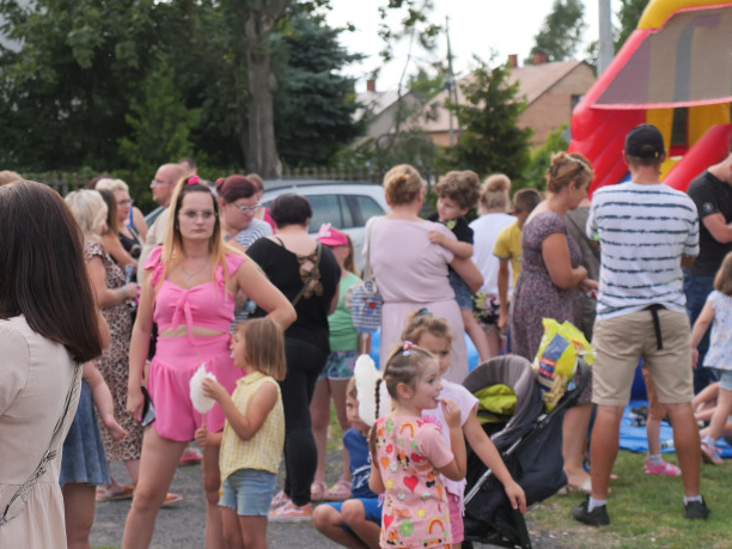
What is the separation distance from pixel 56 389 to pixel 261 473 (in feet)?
8.60

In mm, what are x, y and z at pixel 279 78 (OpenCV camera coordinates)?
(-2061, -4668, 28290)

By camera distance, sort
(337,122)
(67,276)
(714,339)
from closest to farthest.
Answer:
1. (67,276)
2. (714,339)
3. (337,122)

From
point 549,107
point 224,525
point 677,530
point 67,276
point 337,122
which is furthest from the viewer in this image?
point 549,107

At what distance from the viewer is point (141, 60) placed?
83.4 ft

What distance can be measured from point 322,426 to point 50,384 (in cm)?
542

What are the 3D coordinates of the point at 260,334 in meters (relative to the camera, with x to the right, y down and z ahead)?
(-0.46, 0.26, 5.20)

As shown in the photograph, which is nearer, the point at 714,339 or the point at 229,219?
the point at 229,219

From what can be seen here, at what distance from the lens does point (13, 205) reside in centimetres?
257

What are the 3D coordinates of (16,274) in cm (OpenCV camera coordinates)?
(-75, 0, 254)

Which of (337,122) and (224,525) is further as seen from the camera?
(337,122)

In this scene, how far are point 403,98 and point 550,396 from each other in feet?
99.5

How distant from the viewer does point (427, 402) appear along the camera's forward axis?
14.6 ft

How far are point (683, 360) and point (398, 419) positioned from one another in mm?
2945

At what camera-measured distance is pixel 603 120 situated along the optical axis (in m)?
13.2

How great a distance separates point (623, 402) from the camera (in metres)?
7.00

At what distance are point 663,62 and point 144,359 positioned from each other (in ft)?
30.0

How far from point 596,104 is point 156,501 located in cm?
903

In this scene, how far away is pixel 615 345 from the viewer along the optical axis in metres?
6.92

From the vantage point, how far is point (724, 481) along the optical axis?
781 centimetres

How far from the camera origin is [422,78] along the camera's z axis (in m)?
34.1

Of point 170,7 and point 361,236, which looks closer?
point 361,236

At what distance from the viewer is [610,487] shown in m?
7.68
